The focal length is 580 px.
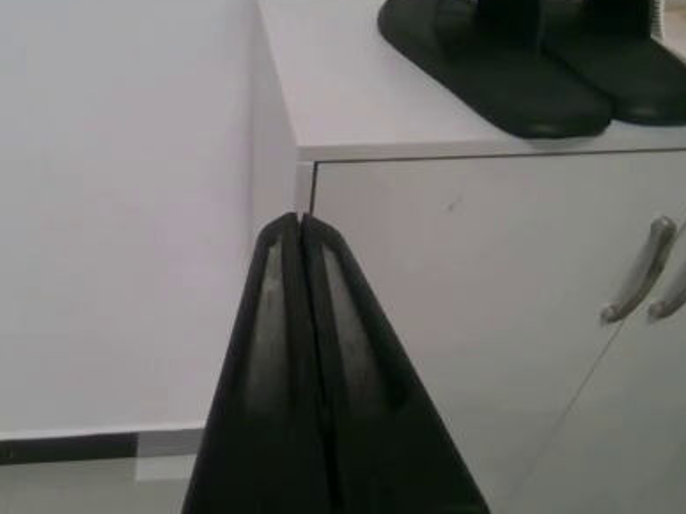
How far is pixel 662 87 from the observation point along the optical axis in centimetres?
33.3

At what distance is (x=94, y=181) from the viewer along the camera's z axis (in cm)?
54.5

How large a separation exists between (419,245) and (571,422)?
0.274 meters

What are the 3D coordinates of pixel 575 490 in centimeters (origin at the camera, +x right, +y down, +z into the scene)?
(22.4, 22.9, 60.9)

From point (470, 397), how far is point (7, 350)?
1.799 feet

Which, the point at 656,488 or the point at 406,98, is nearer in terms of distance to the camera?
the point at 406,98

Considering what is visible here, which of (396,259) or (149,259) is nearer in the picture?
(396,259)

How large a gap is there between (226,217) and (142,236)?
0.093 meters

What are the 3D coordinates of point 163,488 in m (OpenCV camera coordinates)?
(-0.266, 0.343, 0.826)

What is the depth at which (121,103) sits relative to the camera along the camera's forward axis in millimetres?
504

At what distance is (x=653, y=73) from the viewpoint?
0.346 metres

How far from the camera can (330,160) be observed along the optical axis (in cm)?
28.0

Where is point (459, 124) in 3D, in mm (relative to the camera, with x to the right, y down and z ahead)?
(57, -67, 306)

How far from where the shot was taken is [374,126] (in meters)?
0.293

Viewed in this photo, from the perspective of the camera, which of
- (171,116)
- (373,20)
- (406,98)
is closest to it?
(406,98)

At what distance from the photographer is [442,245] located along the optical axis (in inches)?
13.25

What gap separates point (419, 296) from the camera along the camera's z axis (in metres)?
0.361

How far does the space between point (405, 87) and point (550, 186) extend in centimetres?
9.5

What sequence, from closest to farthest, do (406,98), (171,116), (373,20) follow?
(406,98)
(373,20)
(171,116)

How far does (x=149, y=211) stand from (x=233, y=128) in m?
0.128

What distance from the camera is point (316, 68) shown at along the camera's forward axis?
1.128 ft

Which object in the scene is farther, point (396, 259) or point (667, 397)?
point (667, 397)

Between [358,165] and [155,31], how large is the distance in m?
0.291
